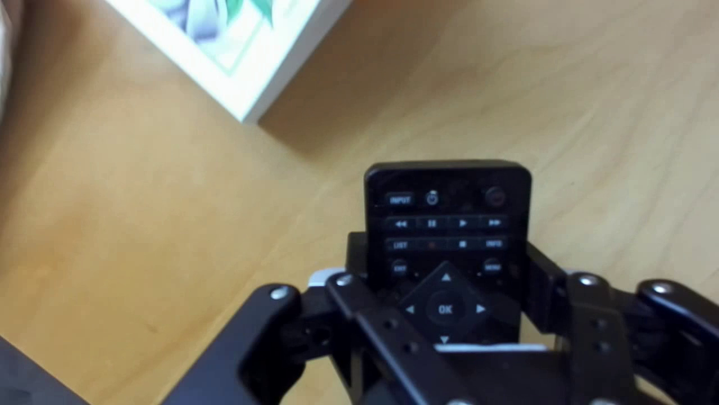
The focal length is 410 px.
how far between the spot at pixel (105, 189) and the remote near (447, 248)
Close to 184 millimetres.
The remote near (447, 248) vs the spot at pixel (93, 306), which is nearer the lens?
The remote near (447, 248) is closer.
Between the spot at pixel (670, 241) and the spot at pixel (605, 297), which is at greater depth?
It's the spot at pixel (670, 241).
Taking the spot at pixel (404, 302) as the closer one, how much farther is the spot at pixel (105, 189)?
Looks like 78 millimetres.
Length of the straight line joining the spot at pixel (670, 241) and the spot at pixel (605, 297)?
Approximately 109 millimetres.
